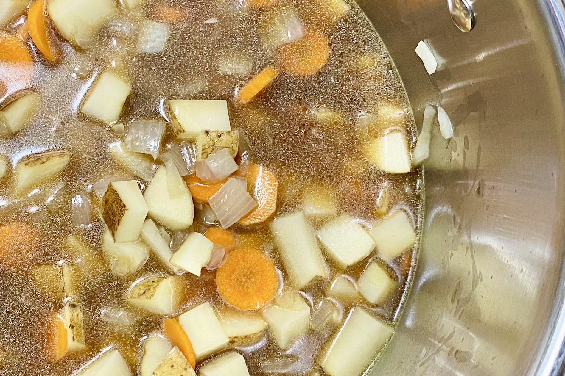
- The carrot slice at column 247, row 279 is how far from the camera? No need to be exact. Don't use digits.
- Four hundred sixty millimetres.
- depth from camera for the round carrot slice at column 261, row 193
No need to be exact. Don't use digits.
- Four hundred sixty-two millimetres.
- In three-dimensional space, how far apart are the orange carrot piece at column 41, row 31 and the diced potato at column 355, row 347? No need to be exact. Don't use digits.
- One hundred seventy-five millimetres.
- Compute the depth of the diced potato at column 355, row 347 in camera coordinates. No need to be exact. Don't use digits.
- Four hundred sixty-two millimetres.
- i need the depth for the point at column 219, row 228
No need to be exact. Don't use digits.
- Four hundred sixty-one millimetres.
- Give me the range from the camera to the orange carrot piece at column 41, row 31. No need to be exact. Don't use digits.
- Four hundred sixty millimetres.
- What distance is the point at column 8, row 208 from the camera at? No need to be exact. Don't use digits.
- Four hundred fifty-seven millimetres.
